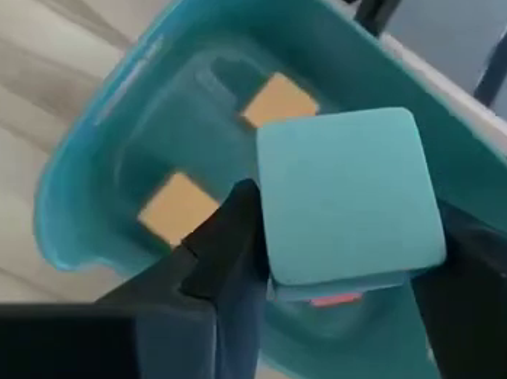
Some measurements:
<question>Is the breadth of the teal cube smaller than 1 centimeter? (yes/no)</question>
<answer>no</answer>
